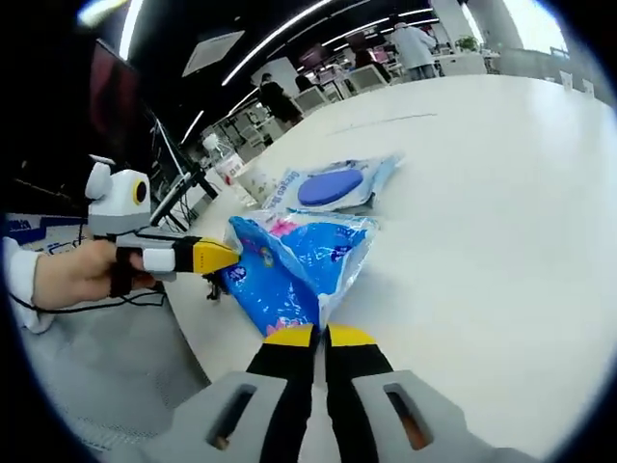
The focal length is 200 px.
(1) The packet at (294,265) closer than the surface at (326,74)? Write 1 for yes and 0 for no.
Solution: 1
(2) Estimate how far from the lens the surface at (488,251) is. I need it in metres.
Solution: 0.119 m.
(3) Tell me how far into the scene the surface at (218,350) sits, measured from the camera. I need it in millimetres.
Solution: 185 mm.
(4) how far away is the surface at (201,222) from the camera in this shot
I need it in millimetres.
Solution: 591 mm.
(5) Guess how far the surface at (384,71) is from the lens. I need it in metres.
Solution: 1.912 m.
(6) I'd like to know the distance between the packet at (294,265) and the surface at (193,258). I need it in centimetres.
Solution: 9.7 cm.
